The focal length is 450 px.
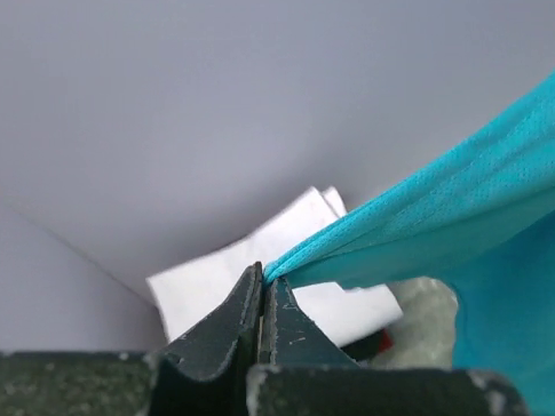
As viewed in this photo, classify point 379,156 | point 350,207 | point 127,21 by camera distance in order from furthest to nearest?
point 350,207 > point 379,156 > point 127,21

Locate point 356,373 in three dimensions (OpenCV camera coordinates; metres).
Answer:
(0.006, 0.012, 0.032)

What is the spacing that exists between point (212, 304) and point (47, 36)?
317 mm

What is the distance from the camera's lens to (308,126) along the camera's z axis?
1.712ft

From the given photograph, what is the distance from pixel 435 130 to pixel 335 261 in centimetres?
50.6

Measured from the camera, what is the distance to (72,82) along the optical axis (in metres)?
0.402

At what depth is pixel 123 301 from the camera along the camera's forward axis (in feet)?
1.898

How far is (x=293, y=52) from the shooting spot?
1.461ft

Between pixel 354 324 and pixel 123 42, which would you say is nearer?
pixel 123 42

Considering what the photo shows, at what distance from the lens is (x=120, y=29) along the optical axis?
0.381 m

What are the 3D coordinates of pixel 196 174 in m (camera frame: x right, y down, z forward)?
(-0.094, -0.039, 0.523)

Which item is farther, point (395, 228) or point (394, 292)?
point (394, 292)

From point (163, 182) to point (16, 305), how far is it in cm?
19.5

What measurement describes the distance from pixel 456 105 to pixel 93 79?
424 mm

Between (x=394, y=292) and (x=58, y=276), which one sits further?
(x=394, y=292)

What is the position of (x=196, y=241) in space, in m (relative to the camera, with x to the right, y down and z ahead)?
(-0.110, 0.046, 0.608)

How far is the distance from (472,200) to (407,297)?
17.44 inches

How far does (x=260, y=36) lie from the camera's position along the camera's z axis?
1.389 ft

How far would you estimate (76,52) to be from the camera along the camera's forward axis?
38.4 cm

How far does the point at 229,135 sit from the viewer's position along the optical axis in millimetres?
496

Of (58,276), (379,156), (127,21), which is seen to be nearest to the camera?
(127,21)

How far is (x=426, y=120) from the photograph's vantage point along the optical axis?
0.571 m

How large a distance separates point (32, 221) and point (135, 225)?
0.369ft
